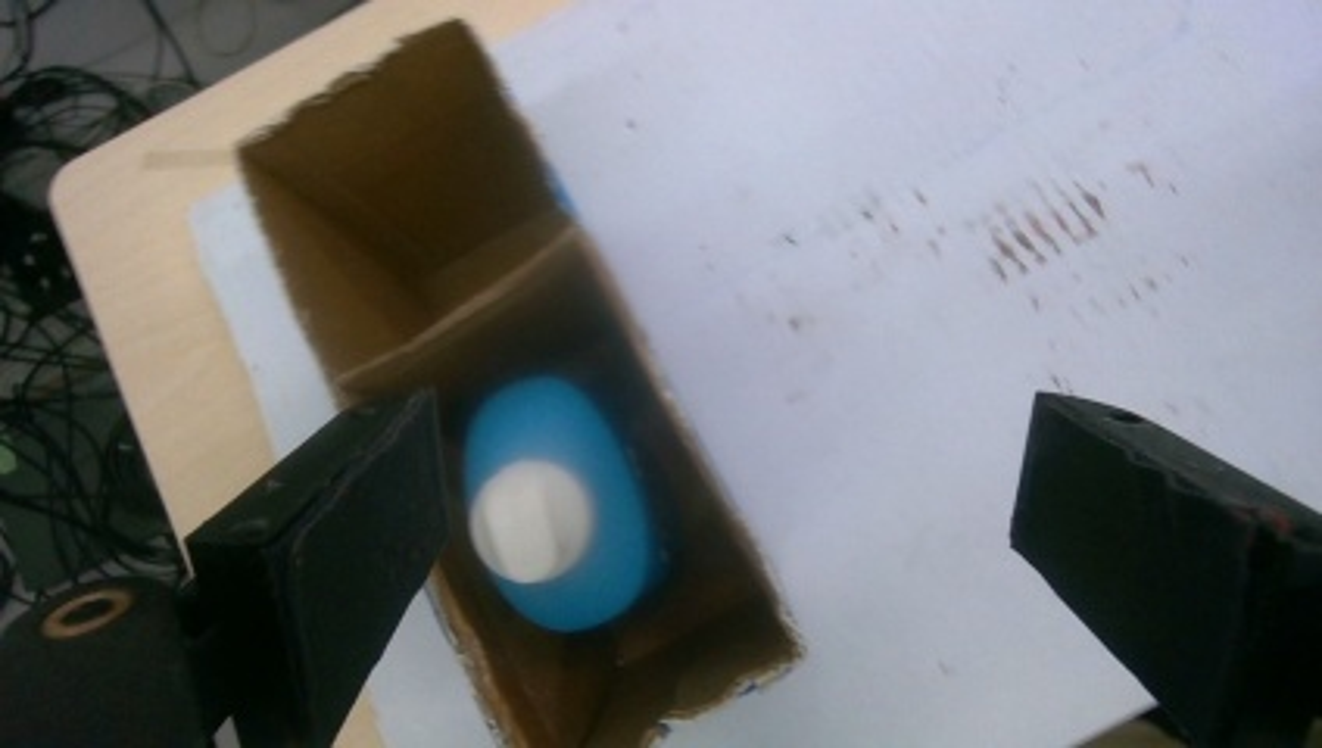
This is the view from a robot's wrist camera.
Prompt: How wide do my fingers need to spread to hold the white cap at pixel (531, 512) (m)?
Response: 0.032

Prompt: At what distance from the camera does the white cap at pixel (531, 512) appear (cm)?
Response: 17.4

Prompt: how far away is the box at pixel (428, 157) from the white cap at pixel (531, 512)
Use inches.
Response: 7.8

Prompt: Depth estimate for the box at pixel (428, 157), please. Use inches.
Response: 11.9

